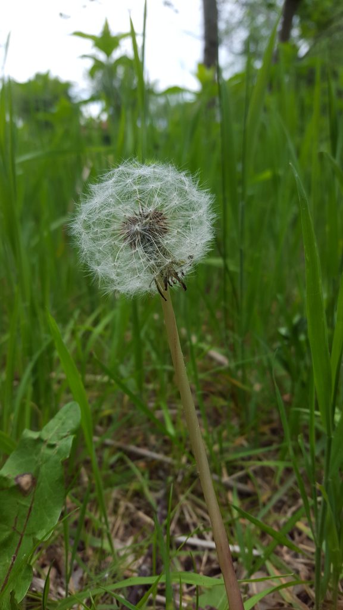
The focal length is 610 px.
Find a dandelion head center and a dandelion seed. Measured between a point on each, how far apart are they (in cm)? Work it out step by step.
Dandelion head center: at (145, 229), depth ~ 20.2 cm
Dandelion seed: at (144, 227), depth ~ 20.2 cm
Difference in the image plane ~ 0.0 cm
Depth difference = 20.2 - 20.2 = 0.0 cm
Total distance = sqrt(difference in the image plane**2 + depth difference**2) = sqrt(0.0**2 + 0.0**2) = 0.0 cm
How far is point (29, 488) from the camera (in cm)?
23.9
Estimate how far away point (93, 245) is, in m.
0.221
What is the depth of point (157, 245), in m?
0.200
